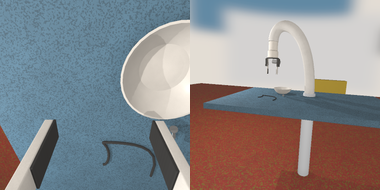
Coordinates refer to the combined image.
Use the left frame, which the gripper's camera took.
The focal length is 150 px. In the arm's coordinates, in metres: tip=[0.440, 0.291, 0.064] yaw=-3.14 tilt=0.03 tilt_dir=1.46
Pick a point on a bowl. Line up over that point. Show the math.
Bowl: at (174, 69)
Going straight down, the gripper lands at: (104, 66)
Gap right in the picture ≈ 0.109 m
Gap up in the picture ≈ -0.004 m
Picture right, in the arm's axes = (cos(yaw), sin(yaw)) = (cos(-3.14), sin(-3.14)) = (-1.000, -0.002)
Picture up, in the arm's axes = (-sin(yaw), cos(yaw)) = (0.002, -1.000)
Move = gap right × picture right + gap up × picture up = 0.109 × (-1.000, -0.002) + (-0.004) × (0.002, -1.000) = (-0.109, 0.004) m
Goal = tip + move = (0.440, 0.291) + (-0.109, 0.004) = (0.331, 0.295) m
Length of the move = √((-0.109)² + 0.004²) = 0.109 m
Lined up already (within 0.02 m)? 0.109 ≥ 0.02, so no
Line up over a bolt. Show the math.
Bolt: at (173, 130)
Going straight down, the gripper lands at: (104, 66)
Gap right in the picture ≈ 0.132 m
Gap up in the picture ≈ -0.120 m
Picture right, in the arm's axes = (cos(yaw), sin(yaw)) = (cos(-3.14), sin(-3.14)) = (-1.000, -0.002)
Picture up, in the arm's axes = (-sin(yaw), cos(yaw)) = (0.002, -1.000)
Move = gap right × picture right + gap up × picture up = 0.132 × (-1.000, -0.002) + (-0.120) × (0.002, -1.000) = (-0.132, 0.120) m
Goal = tip + move = (0.440, 0.291) + (-0.132, 0.120) = (0.308, 0.411) m
Length of the move = √((-0.132)² + 0.120²) = 0.178 m
Lined up already (within 0.02 m)? 0.178 ≥ 0.02, so no
